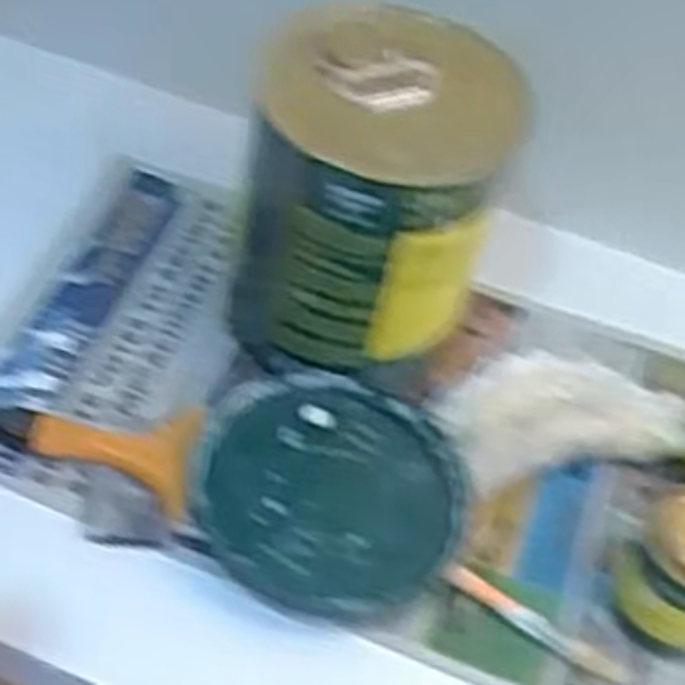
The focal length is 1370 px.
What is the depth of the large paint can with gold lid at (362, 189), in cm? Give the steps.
Endpoints: (380, 5), (380, 370)
Real span ≈ 23.3 cm
Span in pixels = 370 − 5 = 365 px
Distance = focal length × real span ÷ span in pixels = 1370 × 23.3 ÷ 365 = 87.5 cm
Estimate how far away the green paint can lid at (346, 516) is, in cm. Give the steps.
Endpoints: (189, 499), (470, 499)
Real span ≈ 17.3 cm
Span in pixels = 470 − 189 = 281 px
Distance = focal length × real span ÷ span in pixels = 1370 × 17.3 ÷ 281 = 84.3 cm
